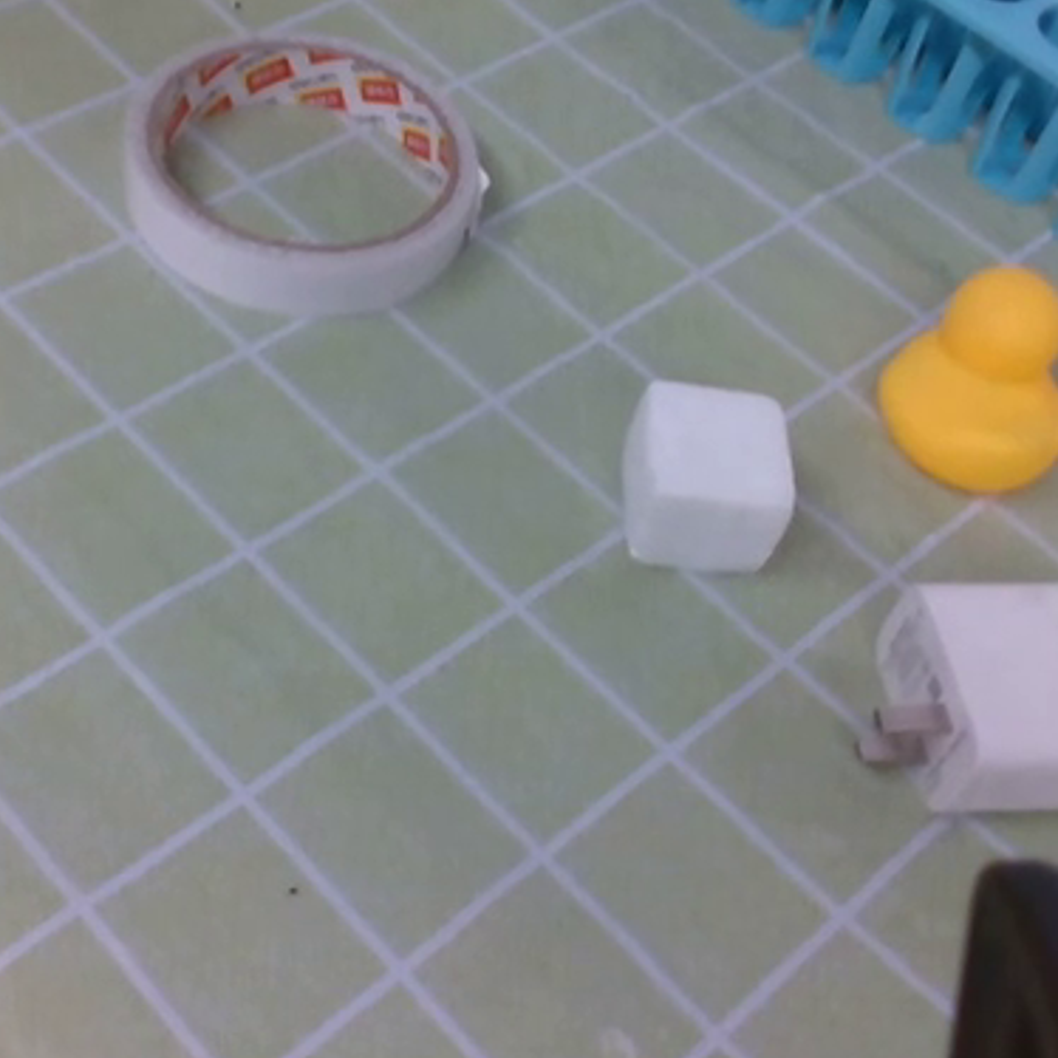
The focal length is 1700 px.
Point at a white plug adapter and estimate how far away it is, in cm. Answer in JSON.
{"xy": [1039, 694], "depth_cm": 37.1}
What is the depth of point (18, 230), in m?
0.451
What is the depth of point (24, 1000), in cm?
32.9
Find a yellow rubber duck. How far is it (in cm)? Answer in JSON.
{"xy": [974, 405], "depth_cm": 43.4}
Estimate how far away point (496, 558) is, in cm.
40.8
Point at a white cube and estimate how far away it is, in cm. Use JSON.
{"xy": [705, 468], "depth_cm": 39.8}
